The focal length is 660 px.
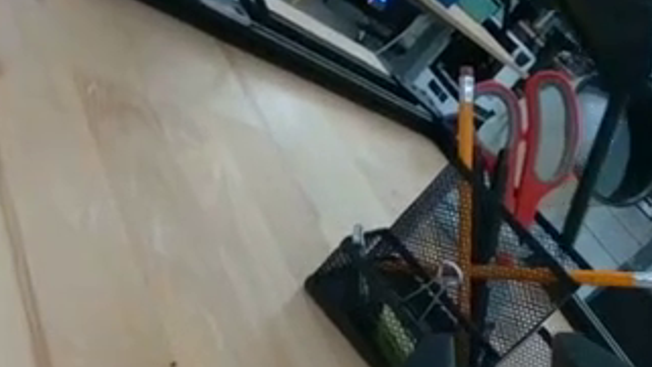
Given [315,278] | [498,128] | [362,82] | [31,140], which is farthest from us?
[362,82]

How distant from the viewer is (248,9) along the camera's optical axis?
57.5 cm

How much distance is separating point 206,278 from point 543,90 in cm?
22.6

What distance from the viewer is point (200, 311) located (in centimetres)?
29.6

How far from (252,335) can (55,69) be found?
0.178m

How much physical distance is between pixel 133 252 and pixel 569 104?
0.260 metres

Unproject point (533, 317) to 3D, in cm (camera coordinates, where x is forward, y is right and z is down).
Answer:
(35.9, 11.9, 7.7)

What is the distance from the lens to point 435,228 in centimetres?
37.5

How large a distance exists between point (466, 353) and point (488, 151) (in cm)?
12.0

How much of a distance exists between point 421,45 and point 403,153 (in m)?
2.652

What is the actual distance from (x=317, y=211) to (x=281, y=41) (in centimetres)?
21.2

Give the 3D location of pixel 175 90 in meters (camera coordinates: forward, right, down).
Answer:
(0.442, -0.092, -0.057)

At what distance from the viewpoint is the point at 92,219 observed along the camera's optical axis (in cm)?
29.9

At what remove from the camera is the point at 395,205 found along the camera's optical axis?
0.536 meters

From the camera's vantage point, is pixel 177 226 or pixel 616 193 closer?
pixel 177 226

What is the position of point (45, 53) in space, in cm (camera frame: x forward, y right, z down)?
(37.9, -14.3, -6.6)

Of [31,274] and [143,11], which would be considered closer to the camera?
[31,274]

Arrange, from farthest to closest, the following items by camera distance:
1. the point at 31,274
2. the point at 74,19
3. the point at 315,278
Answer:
the point at 74,19, the point at 315,278, the point at 31,274

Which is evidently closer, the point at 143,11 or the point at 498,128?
the point at 498,128

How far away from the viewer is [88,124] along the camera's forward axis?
352mm

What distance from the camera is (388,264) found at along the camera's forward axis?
385 millimetres

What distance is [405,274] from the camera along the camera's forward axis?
1.248ft

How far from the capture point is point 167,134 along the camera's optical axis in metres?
0.395
